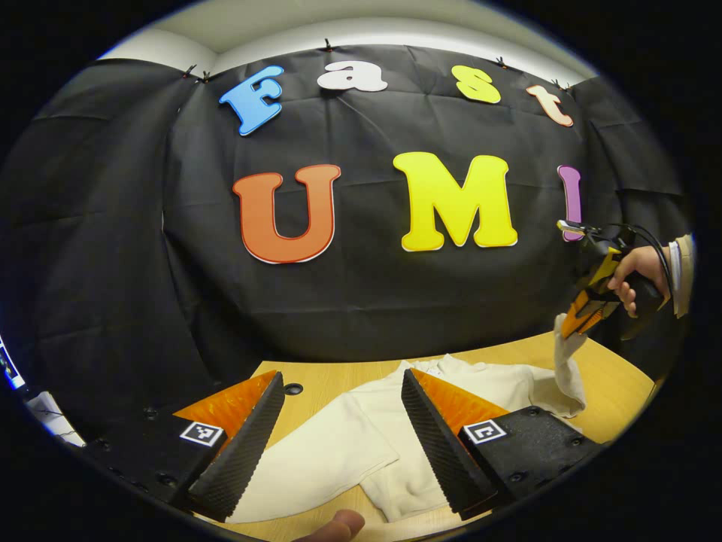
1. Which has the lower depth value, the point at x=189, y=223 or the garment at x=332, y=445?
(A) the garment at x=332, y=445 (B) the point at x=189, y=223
(A)
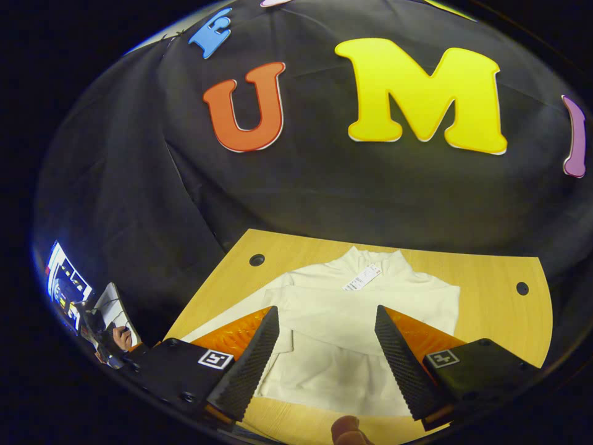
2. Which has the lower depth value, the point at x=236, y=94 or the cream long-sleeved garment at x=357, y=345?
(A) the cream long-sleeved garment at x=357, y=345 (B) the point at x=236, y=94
(A)
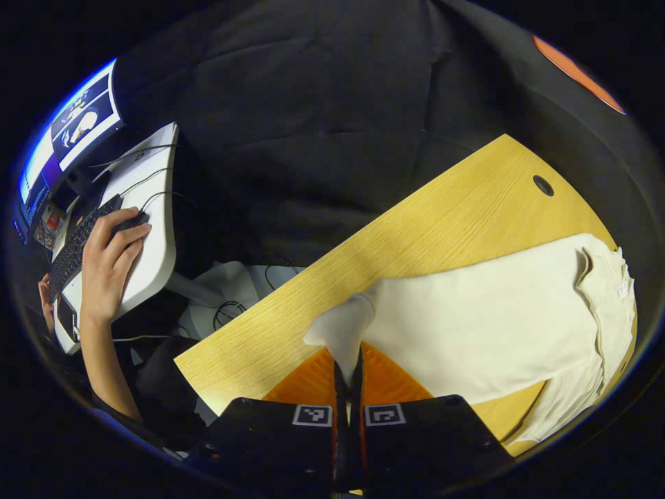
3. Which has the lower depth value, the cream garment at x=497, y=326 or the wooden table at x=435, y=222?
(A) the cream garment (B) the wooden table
(A)
